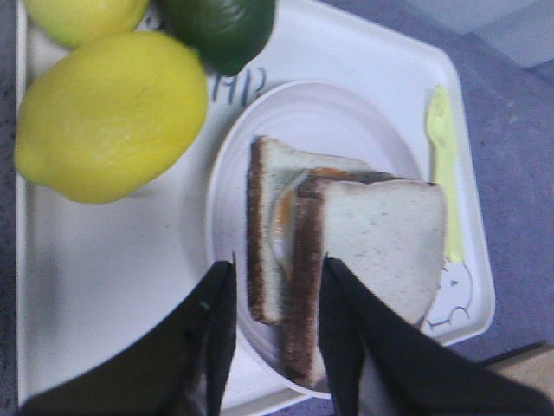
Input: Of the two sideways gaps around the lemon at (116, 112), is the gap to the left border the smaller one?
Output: Yes
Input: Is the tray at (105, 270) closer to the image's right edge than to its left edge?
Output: No
